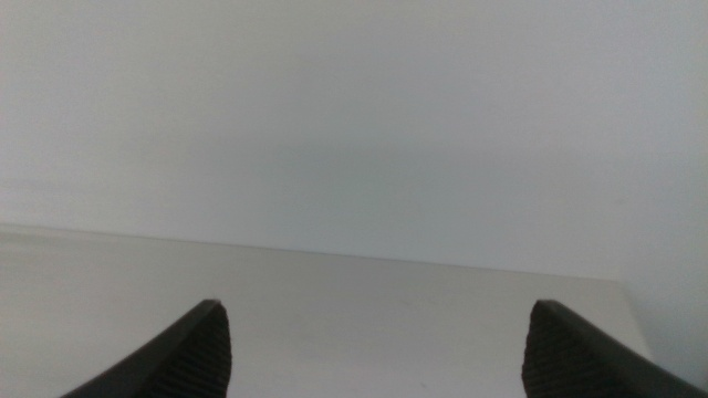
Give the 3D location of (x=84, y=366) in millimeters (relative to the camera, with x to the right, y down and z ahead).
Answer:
(-269, 168, 503)

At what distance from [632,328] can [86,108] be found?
726mm

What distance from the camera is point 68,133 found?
0.699 m

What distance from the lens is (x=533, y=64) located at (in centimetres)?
56.2

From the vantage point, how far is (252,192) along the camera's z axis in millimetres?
693

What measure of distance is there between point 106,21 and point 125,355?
39.5 cm

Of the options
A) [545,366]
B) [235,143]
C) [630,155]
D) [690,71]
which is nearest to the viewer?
[545,366]

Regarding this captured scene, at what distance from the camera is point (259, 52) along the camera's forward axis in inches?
23.65

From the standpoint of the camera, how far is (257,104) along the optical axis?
631mm

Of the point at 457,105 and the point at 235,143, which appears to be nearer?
the point at 457,105

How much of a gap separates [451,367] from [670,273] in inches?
13.80

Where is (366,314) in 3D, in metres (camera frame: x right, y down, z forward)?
(0.015, 0.134, 0.578)

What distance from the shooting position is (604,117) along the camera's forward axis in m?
0.575

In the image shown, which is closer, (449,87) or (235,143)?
(449,87)

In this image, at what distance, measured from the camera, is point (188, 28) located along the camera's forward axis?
1.969ft

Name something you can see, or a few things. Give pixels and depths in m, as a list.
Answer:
- tabletop (365, 299): 0.602 m

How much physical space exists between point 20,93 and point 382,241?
53.3 centimetres

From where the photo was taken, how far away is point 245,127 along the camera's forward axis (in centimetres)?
64.9
